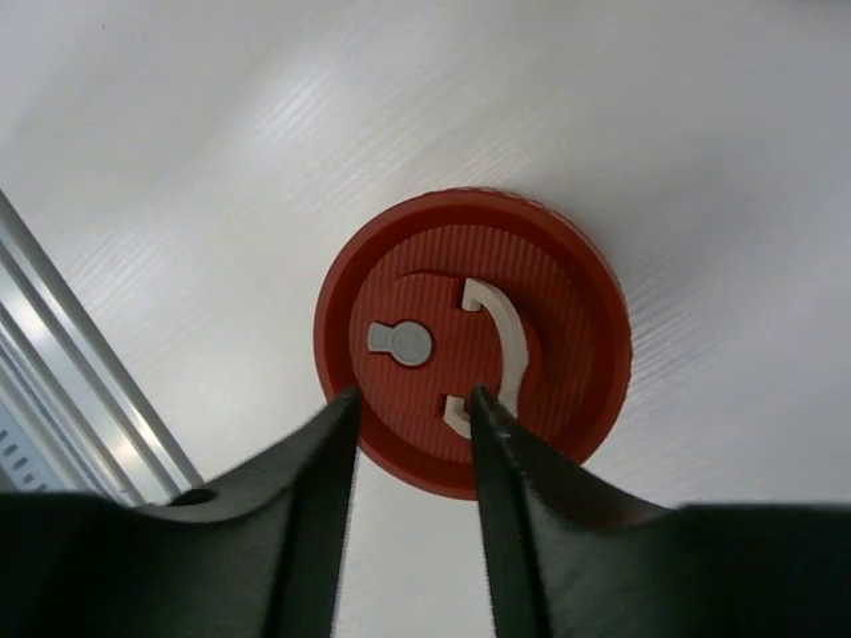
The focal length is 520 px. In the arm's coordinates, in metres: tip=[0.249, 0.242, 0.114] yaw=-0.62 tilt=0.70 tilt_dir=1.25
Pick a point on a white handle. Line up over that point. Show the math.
White handle: at (480, 293)
Where the gripper would land: (440, 356)
Offset right in the picture ≈ 0.015 m
Offset up in the picture ≈ 0.024 m
Picture right, in the arm's axes = (cos(yaw), sin(yaw)) = (cos(-0.62), sin(-0.62)) = (0.814, -0.581)
Picture up, in the arm's axes = (-sin(yaw), cos(yaw)) = (0.581, 0.814)
Move = offset right × picture right + offset up × picture up = 0.015 × (0.814, -0.581) + 0.024 × (0.581, 0.814) = (0.026, 0.011) m
Target = tip + move = (0.249, 0.242) + (0.026, 0.011) = (0.275, 0.253) m
Distance to move = √(0.026² + 0.011²) = 0.028 m
Lined up already (within 0.02 m)? 0.028 ≥ 0.02, so no
